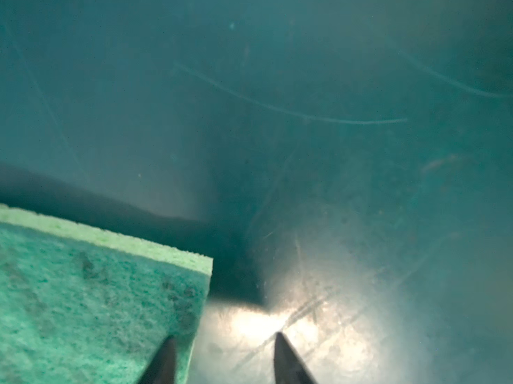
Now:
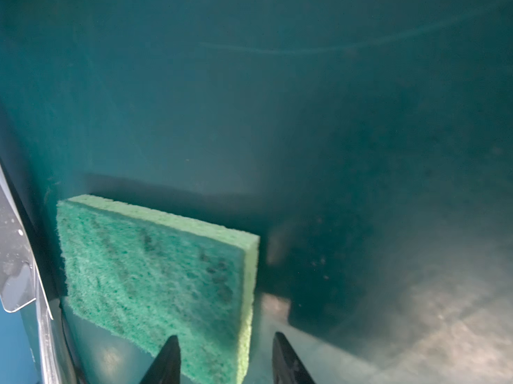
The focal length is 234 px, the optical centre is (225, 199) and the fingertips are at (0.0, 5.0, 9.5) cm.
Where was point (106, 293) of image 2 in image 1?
out of view
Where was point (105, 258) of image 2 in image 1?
[3, 289]
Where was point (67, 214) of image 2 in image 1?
out of view
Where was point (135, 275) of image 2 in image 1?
[58, 308]
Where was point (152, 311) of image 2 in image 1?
[79, 350]
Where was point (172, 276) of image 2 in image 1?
[119, 306]
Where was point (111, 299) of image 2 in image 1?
[4, 343]
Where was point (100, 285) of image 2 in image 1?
out of view
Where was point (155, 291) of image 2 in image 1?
[90, 325]
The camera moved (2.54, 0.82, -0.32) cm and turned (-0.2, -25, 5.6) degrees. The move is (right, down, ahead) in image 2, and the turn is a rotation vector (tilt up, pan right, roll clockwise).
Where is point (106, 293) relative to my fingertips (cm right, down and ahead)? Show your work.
Match in image 1: out of view, so can't triangulate
Depth ≈ 12.7 cm
Right of the camera ≈ -6.4 cm
Down from the camera ≈ 4.7 cm
Offset = (right, down, depth) - fingertips = (-6.4, 4.7, 12.7) - (0.0, 5.0, 9.5) = (-6.4, -0.3, 3.2) cm
Between the fingers? no
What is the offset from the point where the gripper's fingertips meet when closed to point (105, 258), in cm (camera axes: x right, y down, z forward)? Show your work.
Match in image 1: (3, 289)
Lens distortion: small
Corrected for the turn = (3, 289) rotated by (0.2, 25, -5.6) degrees = (154, 280)
Disparity in x = 154 - 105 = 49 px
Pixels from centre = 154 - 225 = -71 px
Depth = (focal length · move right - pixels from centre · move ahead) / disparity = (234 · 2.54 - (-71) · (-0.32)) / 49 = (594.36 - 22.72) / 49 = 571.64 / 49 = 11.7 cm
Right of the camera ≈ -6.0 cm
Down from the camera ≈ 2.7 cm
Offset = (right, down, depth) - fingertips = (-6.0, 2.7, 11.7) - (0.0, 5.0, 9.5) = (-6.0, -2.3, 2.2) cm
Between the fingers? no
